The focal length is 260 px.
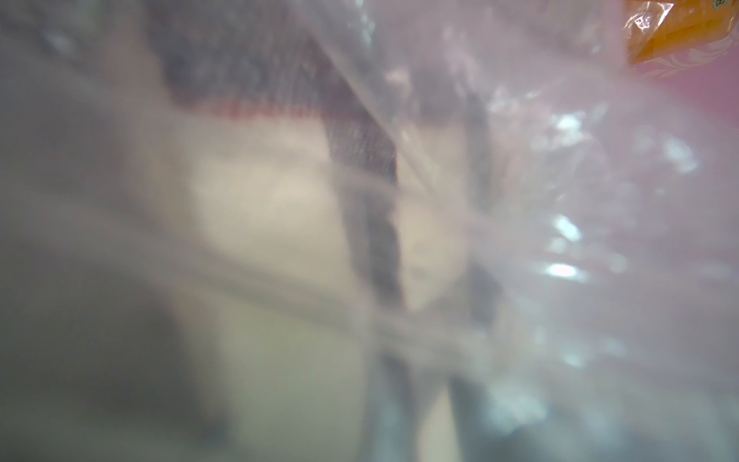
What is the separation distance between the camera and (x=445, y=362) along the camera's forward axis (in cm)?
9.9

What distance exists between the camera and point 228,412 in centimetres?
6.1

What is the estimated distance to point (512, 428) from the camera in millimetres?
161

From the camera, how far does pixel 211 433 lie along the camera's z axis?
0.06 m

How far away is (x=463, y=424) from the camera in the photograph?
0.08 m

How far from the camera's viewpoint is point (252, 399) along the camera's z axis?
0.07 m

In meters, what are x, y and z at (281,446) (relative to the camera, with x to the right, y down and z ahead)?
(-0.026, 0.061, 0.077)

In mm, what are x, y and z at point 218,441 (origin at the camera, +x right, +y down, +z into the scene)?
(-34, 46, 59)

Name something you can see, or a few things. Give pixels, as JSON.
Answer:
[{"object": "blurred scarf", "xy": [272, 208]}]

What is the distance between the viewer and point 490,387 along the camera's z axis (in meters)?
0.16

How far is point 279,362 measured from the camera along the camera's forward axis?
71 mm
